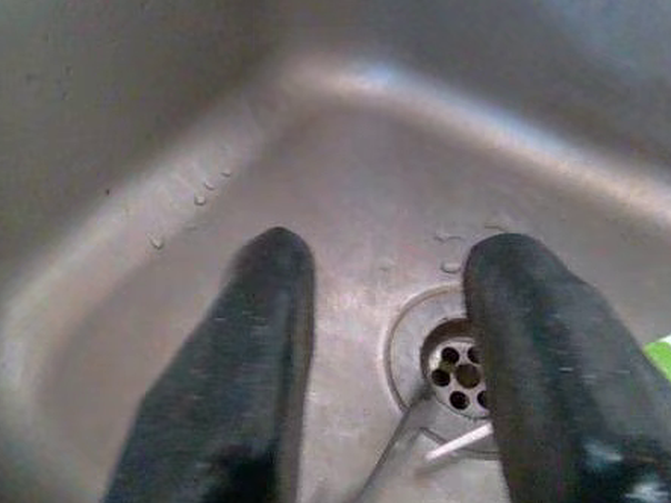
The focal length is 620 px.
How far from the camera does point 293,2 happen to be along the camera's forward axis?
0.327 meters

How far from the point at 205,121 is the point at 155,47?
6.0 cm

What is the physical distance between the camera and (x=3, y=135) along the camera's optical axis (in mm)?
229

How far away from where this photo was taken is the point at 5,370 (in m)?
0.259

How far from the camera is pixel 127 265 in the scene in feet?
0.951

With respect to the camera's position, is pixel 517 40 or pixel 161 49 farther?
pixel 517 40

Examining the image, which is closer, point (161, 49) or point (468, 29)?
point (161, 49)

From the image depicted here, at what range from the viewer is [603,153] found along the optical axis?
33.0 cm

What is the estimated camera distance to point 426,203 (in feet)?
1.102

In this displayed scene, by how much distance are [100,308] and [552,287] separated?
0.245 m

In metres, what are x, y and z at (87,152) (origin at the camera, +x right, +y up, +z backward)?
(-0.112, 0.045, -0.272)

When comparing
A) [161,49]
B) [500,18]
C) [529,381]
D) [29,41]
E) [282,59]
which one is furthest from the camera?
[282,59]

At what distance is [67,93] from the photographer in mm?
246

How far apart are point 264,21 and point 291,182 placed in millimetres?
90

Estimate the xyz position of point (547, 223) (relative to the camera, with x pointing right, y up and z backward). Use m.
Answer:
(0.117, 0.016, -0.332)

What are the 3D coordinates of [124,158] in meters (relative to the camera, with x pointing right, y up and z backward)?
(-0.102, 0.046, -0.294)

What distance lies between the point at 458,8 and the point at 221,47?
0.128 metres

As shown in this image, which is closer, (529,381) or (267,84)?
(529,381)

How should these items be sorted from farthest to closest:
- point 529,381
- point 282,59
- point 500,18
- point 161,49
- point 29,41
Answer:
point 282,59
point 500,18
point 161,49
point 29,41
point 529,381

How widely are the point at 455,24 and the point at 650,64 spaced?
101mm

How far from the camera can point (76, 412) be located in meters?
0.261

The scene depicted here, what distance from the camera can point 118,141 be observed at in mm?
287

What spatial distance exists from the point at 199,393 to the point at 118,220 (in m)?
0.250
